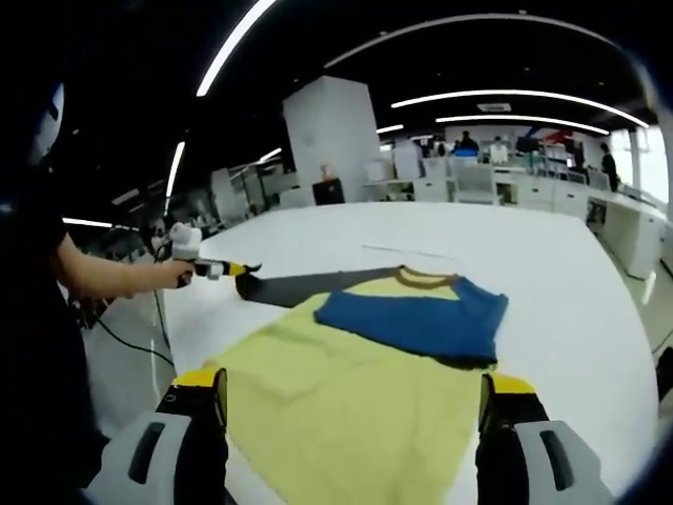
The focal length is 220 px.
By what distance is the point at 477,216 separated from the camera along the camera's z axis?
734 millimetres

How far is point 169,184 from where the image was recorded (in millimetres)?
3502

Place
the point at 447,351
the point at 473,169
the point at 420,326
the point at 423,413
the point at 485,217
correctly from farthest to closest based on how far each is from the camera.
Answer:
the point at 473,169, the point at 485,217, the point at 420,326, the point at 447,351, the point at 423,413

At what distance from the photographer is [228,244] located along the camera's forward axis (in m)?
1.13

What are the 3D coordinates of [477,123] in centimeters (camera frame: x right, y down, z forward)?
(363.5, -417.8, 451.9)

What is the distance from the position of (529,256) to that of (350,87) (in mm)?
3592

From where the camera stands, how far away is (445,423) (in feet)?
0.55

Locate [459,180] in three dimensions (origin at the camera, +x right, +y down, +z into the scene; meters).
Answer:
(1.153, -0.956, 2.011)

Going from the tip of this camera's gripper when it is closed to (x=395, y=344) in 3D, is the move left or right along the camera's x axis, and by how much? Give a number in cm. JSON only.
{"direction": "right", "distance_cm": 5.0}

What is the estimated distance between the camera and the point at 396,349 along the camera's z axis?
0.28 metres

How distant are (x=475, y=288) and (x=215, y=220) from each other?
17.663ft

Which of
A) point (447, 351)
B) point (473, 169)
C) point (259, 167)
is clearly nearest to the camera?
point (447, 351)

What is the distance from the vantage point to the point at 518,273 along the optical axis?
362 mm

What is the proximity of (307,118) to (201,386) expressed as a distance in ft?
11.60

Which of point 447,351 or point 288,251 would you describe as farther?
point 288,251

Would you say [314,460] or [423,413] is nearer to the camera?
[314,460]

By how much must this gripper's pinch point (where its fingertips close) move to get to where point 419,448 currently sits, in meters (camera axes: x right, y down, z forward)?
(0.053, 0.109, 0.024)

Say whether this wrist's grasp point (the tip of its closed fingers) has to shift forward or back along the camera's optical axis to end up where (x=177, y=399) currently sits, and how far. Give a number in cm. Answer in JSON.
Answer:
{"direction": "back", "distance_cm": 6.6}

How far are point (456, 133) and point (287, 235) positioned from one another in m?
6.53

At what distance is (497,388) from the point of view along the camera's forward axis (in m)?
0.07

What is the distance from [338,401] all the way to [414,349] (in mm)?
115

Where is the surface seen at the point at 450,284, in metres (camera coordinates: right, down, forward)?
(0.185, 0.024, 0.378)

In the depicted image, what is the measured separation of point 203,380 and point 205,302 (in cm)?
55.3

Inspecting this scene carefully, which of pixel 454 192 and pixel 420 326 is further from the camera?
pixel 454 192

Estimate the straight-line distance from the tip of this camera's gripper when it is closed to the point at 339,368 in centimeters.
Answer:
15.8

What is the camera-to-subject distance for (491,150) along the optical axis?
4.12 m

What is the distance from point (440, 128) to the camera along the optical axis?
16.510 ft
